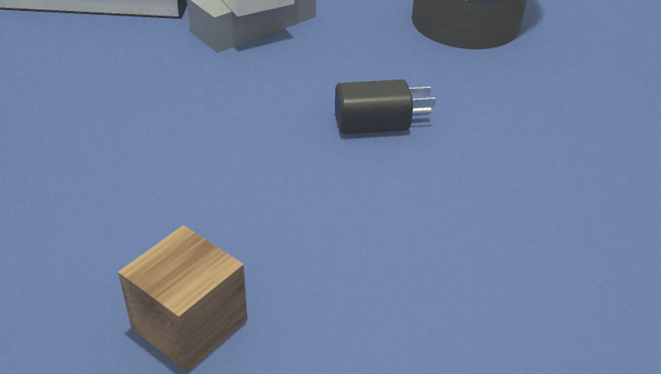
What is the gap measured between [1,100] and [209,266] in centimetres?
25.2

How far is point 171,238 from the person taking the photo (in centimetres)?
36.0

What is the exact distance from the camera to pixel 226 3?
558 mm

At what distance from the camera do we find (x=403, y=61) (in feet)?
1.842

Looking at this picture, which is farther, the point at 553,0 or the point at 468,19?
the point at 553,0

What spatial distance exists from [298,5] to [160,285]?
31.9 centimetres

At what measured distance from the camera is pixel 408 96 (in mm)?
479

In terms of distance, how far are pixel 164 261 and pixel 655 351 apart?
0.785 feet

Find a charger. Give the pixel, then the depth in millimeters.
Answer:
(379, 105), 476 millimeters

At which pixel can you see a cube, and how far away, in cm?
[185,296], 33.3 cm

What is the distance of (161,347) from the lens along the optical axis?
0.356m

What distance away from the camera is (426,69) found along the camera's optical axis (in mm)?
554

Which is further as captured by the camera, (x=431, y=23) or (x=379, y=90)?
(x=431, y=23)

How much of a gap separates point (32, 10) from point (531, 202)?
419 mm

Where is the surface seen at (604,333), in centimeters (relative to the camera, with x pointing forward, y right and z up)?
(37.4, 13.6, -7.3)

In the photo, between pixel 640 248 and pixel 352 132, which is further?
pixel 352 132

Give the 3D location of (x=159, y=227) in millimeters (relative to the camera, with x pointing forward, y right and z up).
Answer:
(422, -96, -23)

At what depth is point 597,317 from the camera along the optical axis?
1.252 feet

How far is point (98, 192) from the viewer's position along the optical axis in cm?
44.3
